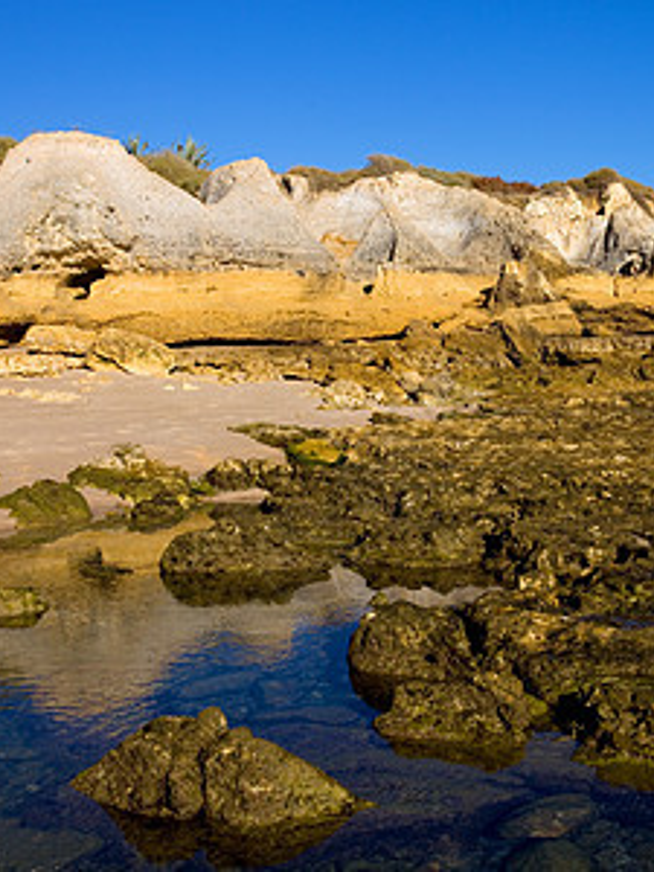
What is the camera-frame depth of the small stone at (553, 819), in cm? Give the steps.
Edges: (498, 825), (596, 811)
Physical span across the view ≈ 38.7 cm
Span in pixels = √((596 - 498)² + (825 - 811)²) = 99 px
Focal length ≈ 970 px
Distance = focal length · physical span / span in pixels = 970 · 38.7 / 99 = 379.2 cm
